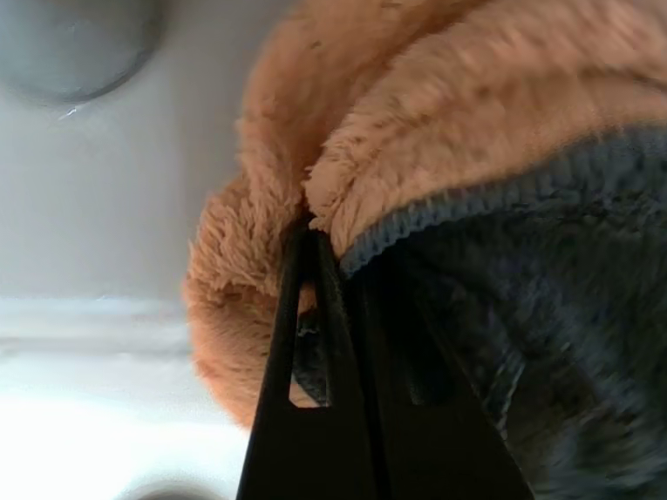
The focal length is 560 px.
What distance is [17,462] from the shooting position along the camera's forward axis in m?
0.241

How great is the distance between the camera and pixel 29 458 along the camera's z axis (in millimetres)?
242

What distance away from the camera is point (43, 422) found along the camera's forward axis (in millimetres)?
243

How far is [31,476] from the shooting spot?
241mm

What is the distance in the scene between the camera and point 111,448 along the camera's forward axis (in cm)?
24.4

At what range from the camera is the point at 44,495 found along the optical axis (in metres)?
0.241

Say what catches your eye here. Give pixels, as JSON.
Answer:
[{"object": "orange-tan towel", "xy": [481, 86]}]
